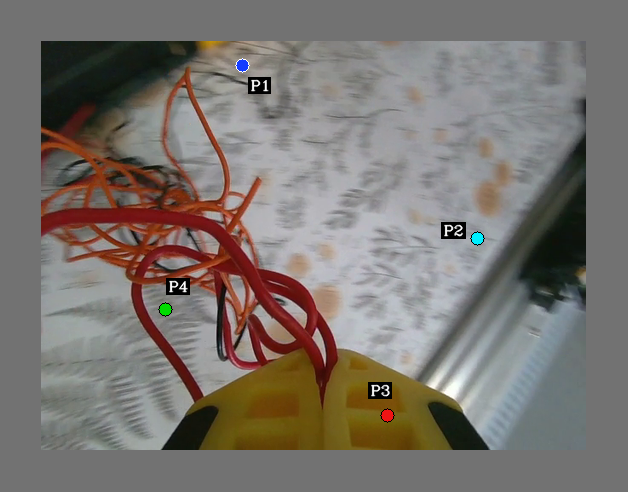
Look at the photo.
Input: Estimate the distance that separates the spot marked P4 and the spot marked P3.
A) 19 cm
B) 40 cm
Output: A
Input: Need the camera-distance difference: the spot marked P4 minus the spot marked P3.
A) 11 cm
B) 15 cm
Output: B
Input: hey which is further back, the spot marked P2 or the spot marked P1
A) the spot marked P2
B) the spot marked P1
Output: A
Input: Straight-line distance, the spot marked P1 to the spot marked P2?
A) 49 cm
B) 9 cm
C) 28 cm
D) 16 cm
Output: C
